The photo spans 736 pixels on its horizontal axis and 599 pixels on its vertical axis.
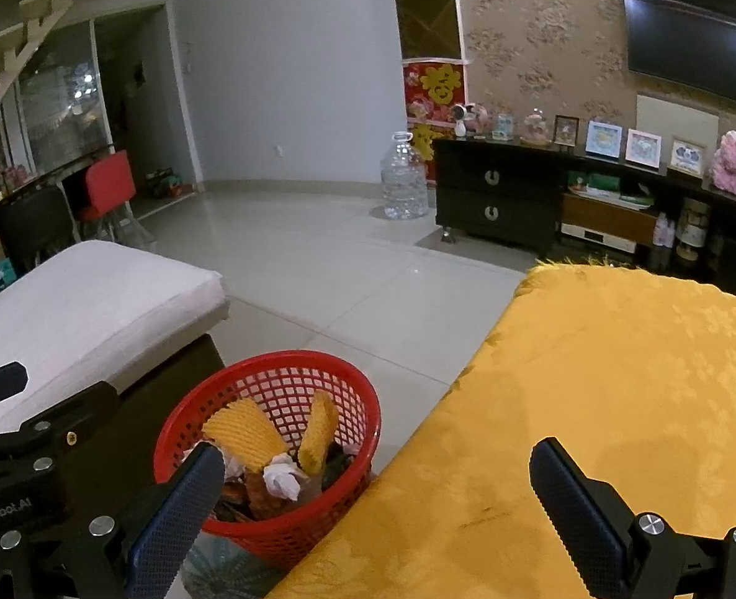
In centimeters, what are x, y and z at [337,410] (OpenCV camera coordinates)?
(-3.1, 11.1, 37.4)

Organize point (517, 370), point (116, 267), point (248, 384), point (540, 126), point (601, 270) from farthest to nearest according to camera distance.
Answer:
point (540, 126) > point (116, 267) > point (601, 270) > point (248, 384) > point (517, 370)

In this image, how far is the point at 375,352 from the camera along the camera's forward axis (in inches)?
40.53

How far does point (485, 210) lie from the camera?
139.2cm

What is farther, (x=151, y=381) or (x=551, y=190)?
(x=551, y=190)

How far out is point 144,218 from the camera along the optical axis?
3048 millimetres

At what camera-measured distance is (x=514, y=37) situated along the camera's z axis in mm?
1328

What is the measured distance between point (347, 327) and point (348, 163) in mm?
1521

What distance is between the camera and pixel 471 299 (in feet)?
3.924

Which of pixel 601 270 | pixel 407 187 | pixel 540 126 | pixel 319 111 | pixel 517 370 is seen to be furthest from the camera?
pixel 319 111

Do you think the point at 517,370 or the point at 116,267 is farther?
the point at 116,267

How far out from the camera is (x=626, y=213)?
3.569 ft

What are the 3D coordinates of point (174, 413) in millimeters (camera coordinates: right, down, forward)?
(-191, 107, 330)

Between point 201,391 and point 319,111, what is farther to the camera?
point 319,111

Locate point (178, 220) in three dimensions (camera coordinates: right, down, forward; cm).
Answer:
(-144.4, -63.4, 264.3)

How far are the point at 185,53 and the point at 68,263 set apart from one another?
3.113 meters

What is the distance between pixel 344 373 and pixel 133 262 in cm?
54.9

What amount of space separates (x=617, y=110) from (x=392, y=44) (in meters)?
1.166

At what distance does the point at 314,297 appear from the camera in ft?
4.335

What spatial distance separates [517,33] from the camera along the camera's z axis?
1.306 meters

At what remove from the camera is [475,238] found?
5.238 ft

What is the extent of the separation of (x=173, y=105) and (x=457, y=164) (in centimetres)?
326.0

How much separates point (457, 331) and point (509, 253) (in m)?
0.565
